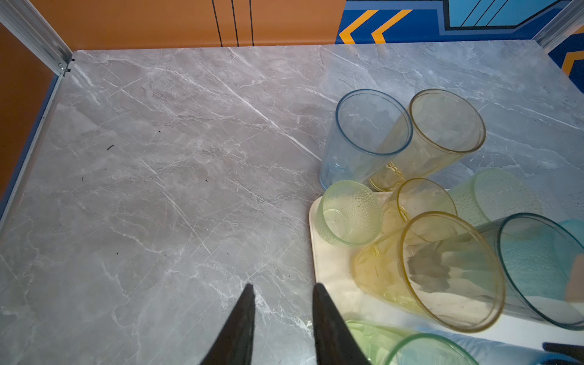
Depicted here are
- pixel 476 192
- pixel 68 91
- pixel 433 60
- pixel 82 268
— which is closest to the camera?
pixel 476 192

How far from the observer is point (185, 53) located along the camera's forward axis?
440 millimetres

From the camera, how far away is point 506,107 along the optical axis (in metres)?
0.437

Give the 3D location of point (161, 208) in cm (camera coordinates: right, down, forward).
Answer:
(-18.4, 4.1, 30.9)

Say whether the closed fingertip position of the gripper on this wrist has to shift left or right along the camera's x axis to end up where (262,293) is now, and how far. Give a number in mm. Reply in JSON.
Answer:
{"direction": "left", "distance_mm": 29}

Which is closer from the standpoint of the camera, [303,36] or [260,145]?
[260,145]

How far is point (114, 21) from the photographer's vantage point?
412mm

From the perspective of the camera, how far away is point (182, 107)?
0.384 meters

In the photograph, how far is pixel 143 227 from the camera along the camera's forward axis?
29.7cm

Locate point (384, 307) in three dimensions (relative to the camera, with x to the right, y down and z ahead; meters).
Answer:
(0.133, 0.160, 0.273)

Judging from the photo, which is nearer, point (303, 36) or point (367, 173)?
point (367, 173)

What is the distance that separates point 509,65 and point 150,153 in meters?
0.808

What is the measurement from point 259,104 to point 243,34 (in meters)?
0.193

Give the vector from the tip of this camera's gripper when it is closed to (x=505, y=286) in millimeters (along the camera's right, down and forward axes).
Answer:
(172, 27, 65)

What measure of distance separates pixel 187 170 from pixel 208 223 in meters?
0.091

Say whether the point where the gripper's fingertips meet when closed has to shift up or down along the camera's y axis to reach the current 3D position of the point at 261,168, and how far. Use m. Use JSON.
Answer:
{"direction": "up", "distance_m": 0.067}

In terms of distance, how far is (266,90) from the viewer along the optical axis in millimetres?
413

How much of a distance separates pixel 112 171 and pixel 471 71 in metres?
0.758

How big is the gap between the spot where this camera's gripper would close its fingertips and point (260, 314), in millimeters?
206

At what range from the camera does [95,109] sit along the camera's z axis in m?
0.370

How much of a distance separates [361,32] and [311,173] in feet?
1.265

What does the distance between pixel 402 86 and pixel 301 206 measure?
1.125 ft

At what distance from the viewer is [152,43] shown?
0.457 m

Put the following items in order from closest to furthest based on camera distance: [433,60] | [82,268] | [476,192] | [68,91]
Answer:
[476,192] → [82,268] → [68,91] → [433,60]

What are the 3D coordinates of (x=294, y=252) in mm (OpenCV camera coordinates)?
(14, 99, 296)

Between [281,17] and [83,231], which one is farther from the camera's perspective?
[281,17]

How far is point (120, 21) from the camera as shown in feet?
1.362
